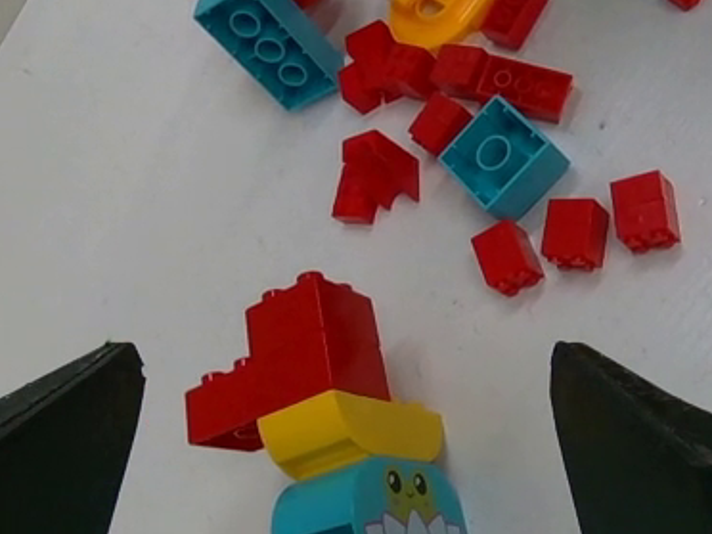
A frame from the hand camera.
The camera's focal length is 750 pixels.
In this photo, of the red brick seen at (307, 343) and the teal block seen at (504, 155), the more distant one is the teal block.
Depth-wise, of the surface at (475, 423) and the surface at (29, 163), the nearer is the surface at (475, 423).
From where the picture was taken, the surface at (374, 429) is about 0.23m away.
